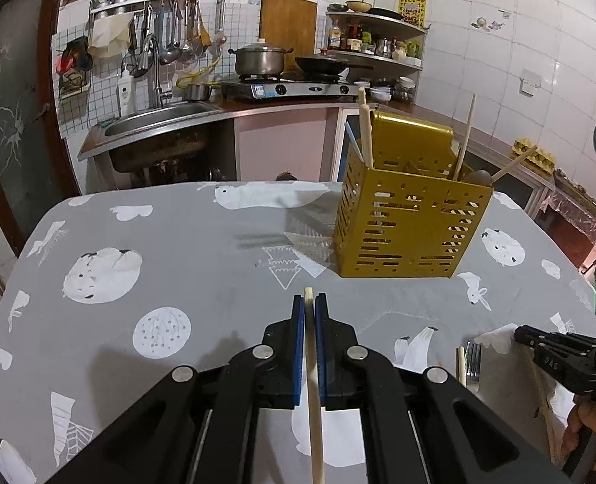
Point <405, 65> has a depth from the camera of 139.1 cm.
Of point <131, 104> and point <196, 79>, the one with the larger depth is point <196, 79>.
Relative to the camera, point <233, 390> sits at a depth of 6.0 cm.
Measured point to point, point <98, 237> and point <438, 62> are 209.4 cm apart.
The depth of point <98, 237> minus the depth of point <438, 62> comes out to -102.7 cm.
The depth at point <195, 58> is 102.7 cm.
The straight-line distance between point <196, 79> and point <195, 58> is 12.9 cm.
